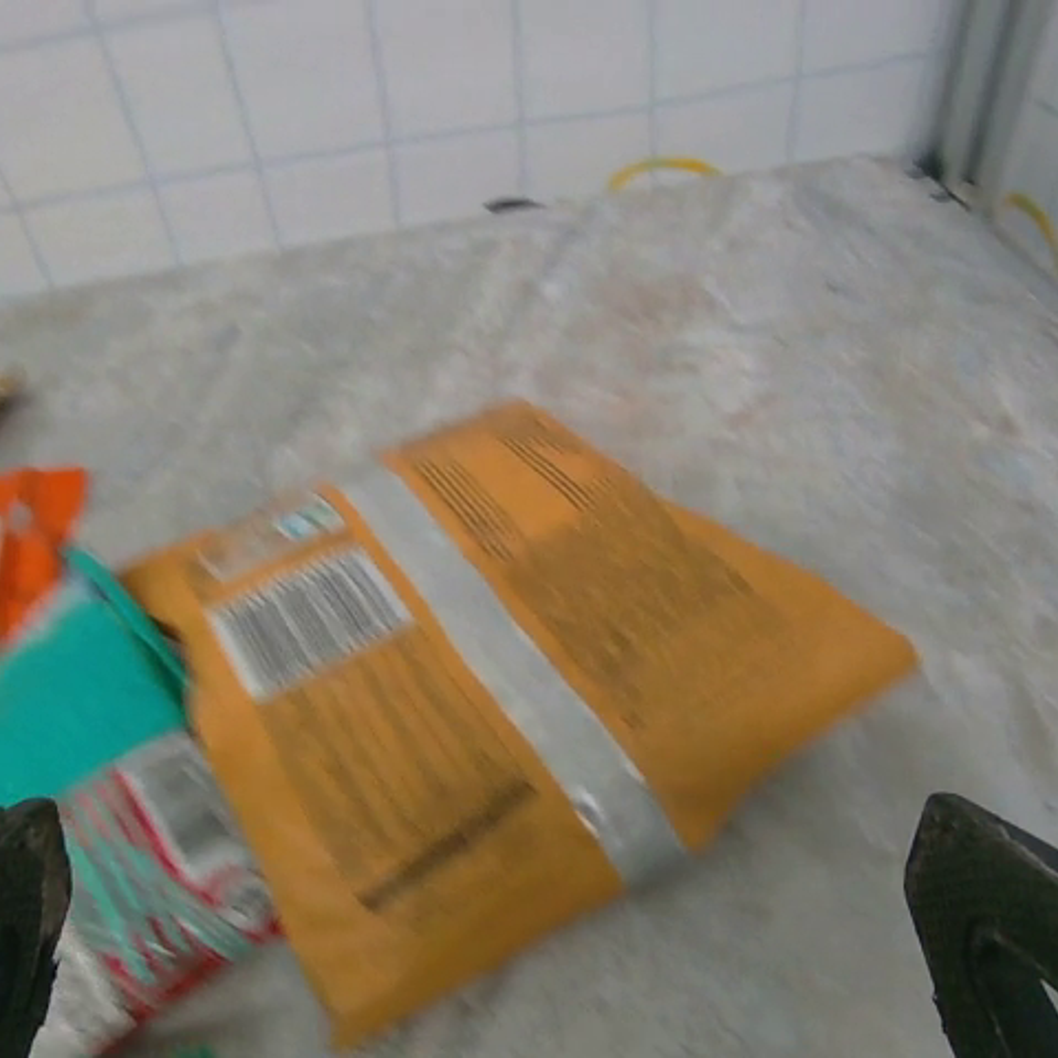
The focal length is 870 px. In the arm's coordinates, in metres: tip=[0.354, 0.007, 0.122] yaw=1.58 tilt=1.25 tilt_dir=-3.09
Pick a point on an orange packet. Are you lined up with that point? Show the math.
Orange packet: at (530, 662)
Spot straight below the gripper: below the picture
Offset right in the picture ≈ 0.000 m
Offset up in the picture ≈ 0.086 m
Picture right, in the arm's axes = (cos(yaw), sin(yaw)) = (cos(1.58), sin(1.58)) = (-0.009, 1.000)
Picture up, in the arm's axes = (-sin(yaw), cos(yaw)) = (-1.000, -0.009)
Move = offset right × picture right + offset up × picture up = 0.000 × (-0.009, 1.000) + 0.086 × (-1.000, -0.009) = (-0.086, -0.001) m
New position = tip + move = (0.354, 0.007) + (-0.086, -0.001) = (0.268, 0.006) m
Length of the move = √((-0.086)² + (-0.001)²) = 0.086 m
Lined up (within 0.02 m)? 0.086 ≥ 0.02, so no
